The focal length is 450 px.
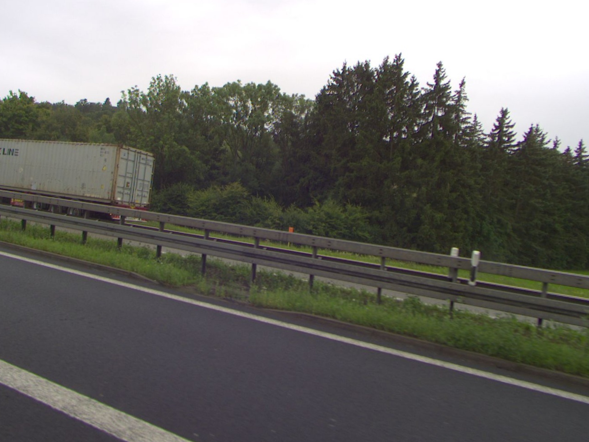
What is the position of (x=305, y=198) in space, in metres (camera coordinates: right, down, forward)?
(1.23, -2.67, 55.67)

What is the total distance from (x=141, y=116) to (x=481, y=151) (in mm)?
38404

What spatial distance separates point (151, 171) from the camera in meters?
20.2

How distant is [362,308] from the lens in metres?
8.39

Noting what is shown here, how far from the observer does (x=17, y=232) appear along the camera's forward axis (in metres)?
12.5

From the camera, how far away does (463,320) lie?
8.63 metres

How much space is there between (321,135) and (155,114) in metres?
21.0

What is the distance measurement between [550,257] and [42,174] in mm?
53915

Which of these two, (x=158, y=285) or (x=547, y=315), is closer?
(x=547, y=315)

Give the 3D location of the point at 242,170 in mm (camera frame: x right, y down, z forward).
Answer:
(-7360, -6803, 62041)

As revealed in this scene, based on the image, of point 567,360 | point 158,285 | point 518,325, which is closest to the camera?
point 567,360

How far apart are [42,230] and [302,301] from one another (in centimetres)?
921

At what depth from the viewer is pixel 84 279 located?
8.10m

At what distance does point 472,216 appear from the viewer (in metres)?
45.9

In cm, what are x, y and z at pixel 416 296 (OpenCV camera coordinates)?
(254, 154, 984)

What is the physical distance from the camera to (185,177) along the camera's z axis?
56.7m

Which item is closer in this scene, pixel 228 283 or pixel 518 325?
pixel 518 325

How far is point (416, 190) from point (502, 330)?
124ft

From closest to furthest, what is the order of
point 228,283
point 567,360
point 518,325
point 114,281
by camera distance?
point 567,360, point 518,325, point 114,281, point 228,283

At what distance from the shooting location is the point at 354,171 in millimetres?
49663

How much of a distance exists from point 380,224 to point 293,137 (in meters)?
16.8

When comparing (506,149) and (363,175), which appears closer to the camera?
(363,175)

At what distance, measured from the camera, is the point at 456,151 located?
4714cm
